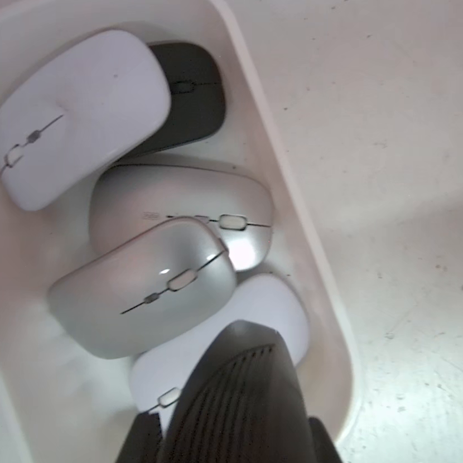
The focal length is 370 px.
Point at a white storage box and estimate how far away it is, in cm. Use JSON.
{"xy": [64, 391], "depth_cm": 21.7}
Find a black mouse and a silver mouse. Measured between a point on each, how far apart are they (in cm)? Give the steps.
Black mouse: at (198, 98), depth ≈ 22.4 cm
Silver mouse: at (142, 196), depth ≈ 21.7 cm
Offset in the image plane ≈ 6.3 cm
Depth offset = 22.4 − 21.7 = 0.7 cm
Total distance = √(offset in the image plane² + depth offset²) = √(6.3² + 0.7²) = 6.3 cm
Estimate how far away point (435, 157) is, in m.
0.242
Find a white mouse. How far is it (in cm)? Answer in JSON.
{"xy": [265, 303], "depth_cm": 22.7}
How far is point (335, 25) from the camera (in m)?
0.244
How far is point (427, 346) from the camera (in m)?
0.238
